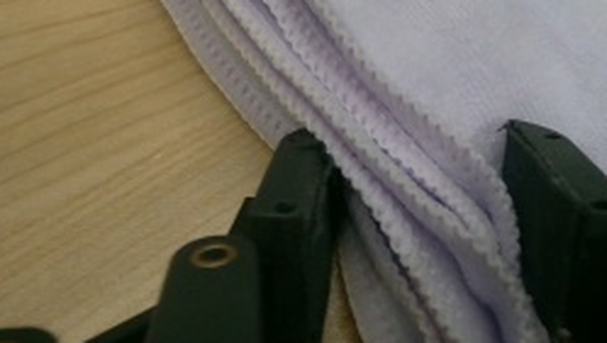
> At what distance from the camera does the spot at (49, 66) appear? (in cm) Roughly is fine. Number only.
12
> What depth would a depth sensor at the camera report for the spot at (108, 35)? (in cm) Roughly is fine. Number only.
13
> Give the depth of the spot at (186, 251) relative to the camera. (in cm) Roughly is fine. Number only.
7
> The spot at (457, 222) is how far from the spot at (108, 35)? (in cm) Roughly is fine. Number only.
9
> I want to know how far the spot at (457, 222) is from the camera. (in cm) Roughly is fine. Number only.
8
